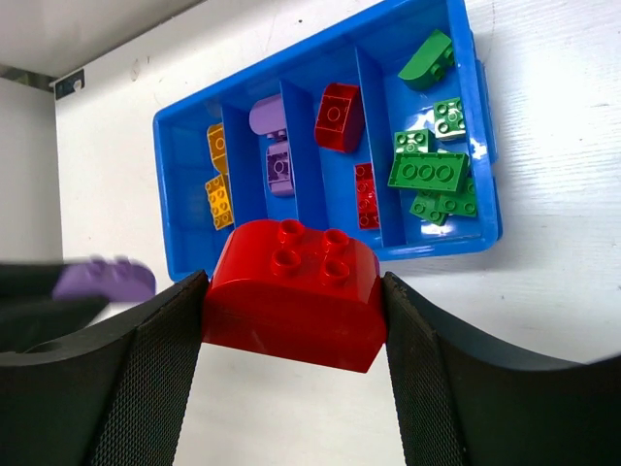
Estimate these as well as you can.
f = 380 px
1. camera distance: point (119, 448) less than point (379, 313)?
yes
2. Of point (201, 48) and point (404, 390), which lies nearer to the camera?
point (404, 390)
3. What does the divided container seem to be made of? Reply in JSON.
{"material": "plastic"}
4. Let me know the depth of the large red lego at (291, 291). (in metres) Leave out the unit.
0.119
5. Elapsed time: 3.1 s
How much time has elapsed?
3.1 seconds
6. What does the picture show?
A gripper with dark fingers holds a red toy brick above a pale surface, near a blue divided tray of colored bricks.
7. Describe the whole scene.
A blue tray with four compartments sits on a pale surface, with toy bricks sorted by color into orange, purple, red and green. In front of it, dark gripper fingers hold a rounded red brick with studs on top. A blurry purple object is visible at the left beside a dark shape.
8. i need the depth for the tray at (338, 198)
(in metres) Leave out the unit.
0.404
